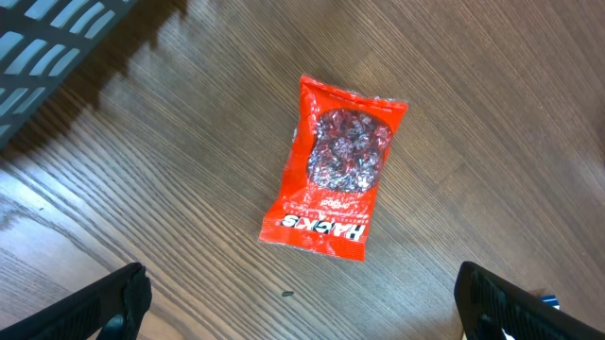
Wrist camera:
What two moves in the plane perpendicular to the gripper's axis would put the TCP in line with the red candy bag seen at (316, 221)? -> The gripper should go 1.3 centimeters to the right and 10.4 centimeters down.
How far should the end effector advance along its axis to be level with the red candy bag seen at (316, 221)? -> 17.7 centimeters ahead.
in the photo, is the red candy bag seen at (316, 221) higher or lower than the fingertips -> The red candy bag seen at (316, 221) is higher in the photo.
